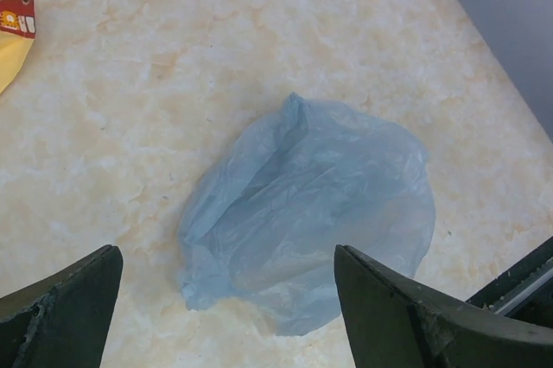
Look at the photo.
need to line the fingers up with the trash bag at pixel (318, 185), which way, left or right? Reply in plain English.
The trash bag at pixel (318, 185) is positioned to the gripper's right.
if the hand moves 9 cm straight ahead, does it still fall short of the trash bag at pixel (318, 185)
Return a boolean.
True
